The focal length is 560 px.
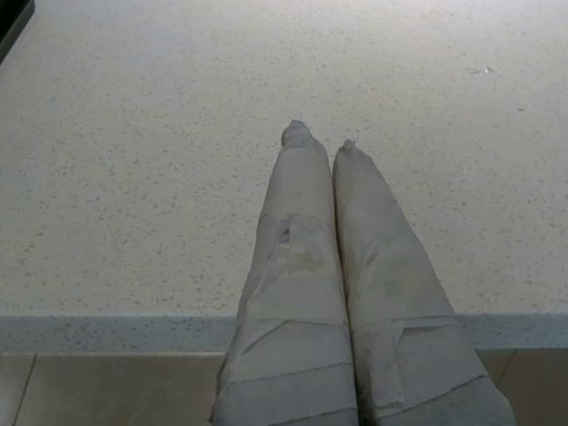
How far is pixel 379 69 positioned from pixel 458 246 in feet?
0.783

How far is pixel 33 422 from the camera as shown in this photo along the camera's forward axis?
117.7 cm

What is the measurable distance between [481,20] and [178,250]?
1.584 ft

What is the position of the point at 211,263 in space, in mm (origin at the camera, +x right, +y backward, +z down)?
(-46, -359, 32)

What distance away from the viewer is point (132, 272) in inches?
13.82

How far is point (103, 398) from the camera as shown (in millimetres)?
1224

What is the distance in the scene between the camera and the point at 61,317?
0.325 metres

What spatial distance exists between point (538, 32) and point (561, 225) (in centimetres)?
32.9

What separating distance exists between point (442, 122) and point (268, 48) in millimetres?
198

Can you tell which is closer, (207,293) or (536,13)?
(207,293)

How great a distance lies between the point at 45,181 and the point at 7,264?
0.080 m

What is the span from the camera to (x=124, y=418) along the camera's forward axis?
1196 mm

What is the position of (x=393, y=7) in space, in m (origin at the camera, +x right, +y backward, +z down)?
(0.132, -0.662, -0.246)

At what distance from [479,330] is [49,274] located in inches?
10.66

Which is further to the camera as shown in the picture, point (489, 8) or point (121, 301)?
point (489, 8)

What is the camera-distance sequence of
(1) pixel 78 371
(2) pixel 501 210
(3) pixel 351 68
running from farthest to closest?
(1) pixel 78 371
(3) pixel 351 68
(2) pixel 501 210

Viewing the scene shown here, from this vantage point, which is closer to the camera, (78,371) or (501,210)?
(501,210)

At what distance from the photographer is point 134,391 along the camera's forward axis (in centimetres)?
123.7

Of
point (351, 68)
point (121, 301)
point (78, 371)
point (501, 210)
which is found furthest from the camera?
point (78, 371)

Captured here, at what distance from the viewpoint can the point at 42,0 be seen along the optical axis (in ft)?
2.076

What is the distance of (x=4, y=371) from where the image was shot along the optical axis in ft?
4.077

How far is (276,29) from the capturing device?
0.606 meters

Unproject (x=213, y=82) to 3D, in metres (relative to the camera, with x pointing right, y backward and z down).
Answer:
(-0.065, -0.519, -0.122)
